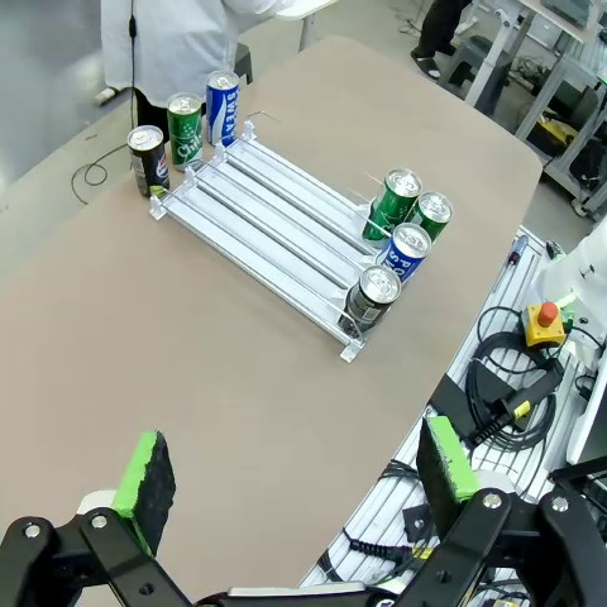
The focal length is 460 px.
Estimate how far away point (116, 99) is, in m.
2.064
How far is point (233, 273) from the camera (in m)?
0.662
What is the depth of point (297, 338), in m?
0.630
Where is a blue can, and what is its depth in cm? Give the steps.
Pixel: (409, 243)
Edges: (391, 238), (420, 261)
Size in the image = √((420 - 391)² + (261 - 238)²) = 37 px
Actual size ≈ 4.5 cm
Distance from the camera = focal length · actual size / size in the image = 460 · 4.5 / 37 = 55.9 cm
